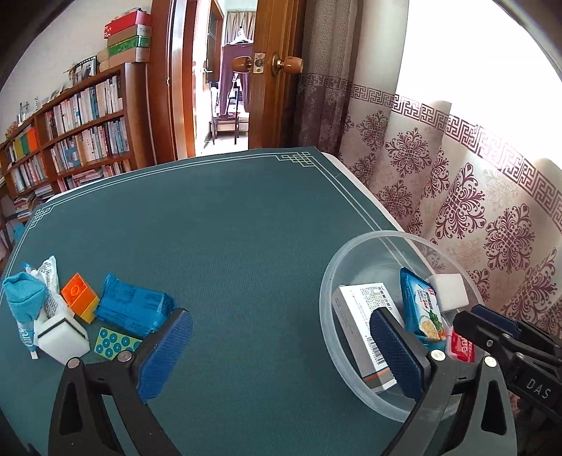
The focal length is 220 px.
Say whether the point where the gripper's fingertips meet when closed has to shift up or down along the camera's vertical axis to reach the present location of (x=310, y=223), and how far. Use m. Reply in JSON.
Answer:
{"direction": "up", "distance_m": 0.067}

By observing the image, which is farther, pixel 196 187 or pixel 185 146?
pixel 185 146

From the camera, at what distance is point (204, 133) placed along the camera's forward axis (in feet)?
8.141

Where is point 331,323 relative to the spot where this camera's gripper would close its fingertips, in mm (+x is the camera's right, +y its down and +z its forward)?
(40, 27, 34)

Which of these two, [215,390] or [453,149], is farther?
[453,149]

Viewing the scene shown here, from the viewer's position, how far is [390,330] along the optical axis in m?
0.086

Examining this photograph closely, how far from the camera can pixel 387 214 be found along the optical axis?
34.4cm

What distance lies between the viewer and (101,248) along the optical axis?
0.230 m

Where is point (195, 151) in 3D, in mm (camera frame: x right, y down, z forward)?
(-1001, -1095, 2166)

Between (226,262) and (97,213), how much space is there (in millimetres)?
277

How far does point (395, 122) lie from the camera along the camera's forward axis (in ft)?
1.368

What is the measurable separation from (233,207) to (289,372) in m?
0.235

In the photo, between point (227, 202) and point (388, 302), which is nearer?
point (388, 302)

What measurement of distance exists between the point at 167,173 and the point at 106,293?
11.01 inches

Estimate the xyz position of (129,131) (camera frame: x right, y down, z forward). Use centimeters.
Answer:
(-77.9, -59.1, 77.8)

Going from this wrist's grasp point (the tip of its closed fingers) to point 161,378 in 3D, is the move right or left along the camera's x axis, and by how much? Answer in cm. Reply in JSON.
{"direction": "left", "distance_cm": 5.1}

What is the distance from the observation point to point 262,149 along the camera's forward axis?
18.15 inches

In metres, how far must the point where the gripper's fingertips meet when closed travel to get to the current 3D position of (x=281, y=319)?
0.079

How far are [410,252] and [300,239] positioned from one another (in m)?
0.151

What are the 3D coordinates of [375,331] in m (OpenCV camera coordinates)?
(0.049, 0.044, 0.100)

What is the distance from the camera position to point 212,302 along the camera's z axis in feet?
0.675

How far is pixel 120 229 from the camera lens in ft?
0.848

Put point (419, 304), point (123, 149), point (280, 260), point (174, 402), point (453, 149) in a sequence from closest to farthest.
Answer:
point (174, 402)
point (419, 304)
point (280, 260)
point (453, 149)
point (123, 149)

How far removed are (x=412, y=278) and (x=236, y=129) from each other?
310.2 cm

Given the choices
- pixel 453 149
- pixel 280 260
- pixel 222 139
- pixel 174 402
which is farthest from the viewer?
pixel 222 139

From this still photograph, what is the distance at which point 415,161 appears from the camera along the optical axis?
466 mm

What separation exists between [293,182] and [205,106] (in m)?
2.741
